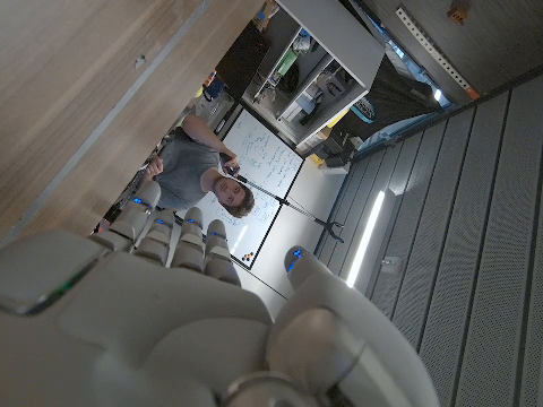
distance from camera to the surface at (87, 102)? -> Roughly 210 mm.
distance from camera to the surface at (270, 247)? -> Roughly 2528 mm.
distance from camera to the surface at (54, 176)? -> Roughly 224 mm.
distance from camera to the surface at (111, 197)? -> Roughly 431 mm.
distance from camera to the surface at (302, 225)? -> Roughly 2752 mm.
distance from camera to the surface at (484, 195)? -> Roughly 1744 mm.
